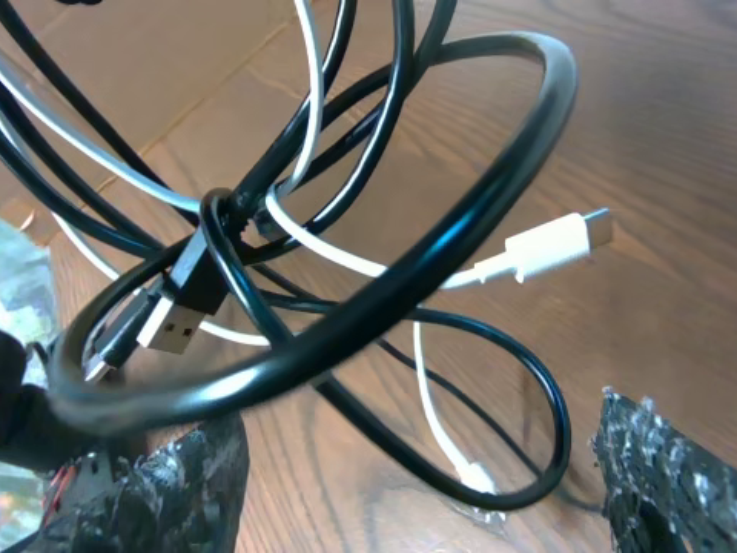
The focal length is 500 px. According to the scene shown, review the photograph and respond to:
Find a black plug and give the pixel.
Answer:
(174, 292)

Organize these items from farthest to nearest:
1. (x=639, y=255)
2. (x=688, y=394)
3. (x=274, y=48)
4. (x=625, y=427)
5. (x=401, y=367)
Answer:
(x=274, y=48) > (x=401, y=367) > (x=639, y=255) > (x=688, y=394) > (x=625, y=427)

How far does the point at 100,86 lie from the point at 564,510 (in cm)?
90.7

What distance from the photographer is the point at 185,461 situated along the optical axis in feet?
0.250

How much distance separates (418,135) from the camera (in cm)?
50.8

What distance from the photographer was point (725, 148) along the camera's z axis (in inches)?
12.39

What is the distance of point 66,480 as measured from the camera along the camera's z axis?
44.1cm

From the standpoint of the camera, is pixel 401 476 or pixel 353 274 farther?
pixel 353 274

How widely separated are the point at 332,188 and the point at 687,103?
1.091 feet

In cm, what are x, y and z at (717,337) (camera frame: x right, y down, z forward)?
(19.1, 3.3, 25.6)

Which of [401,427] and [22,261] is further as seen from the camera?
[22,261]

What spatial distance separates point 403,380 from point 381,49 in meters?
0.494

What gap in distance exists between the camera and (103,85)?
0.844 m

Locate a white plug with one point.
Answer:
(555,245)

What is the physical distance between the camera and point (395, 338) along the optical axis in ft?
1.231

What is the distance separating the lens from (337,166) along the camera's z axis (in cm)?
55.4

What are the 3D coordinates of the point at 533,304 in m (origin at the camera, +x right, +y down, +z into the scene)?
(0.111, 0.019, 0.328)

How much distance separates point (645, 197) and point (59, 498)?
0.515 metres

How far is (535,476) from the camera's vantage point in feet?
0.879
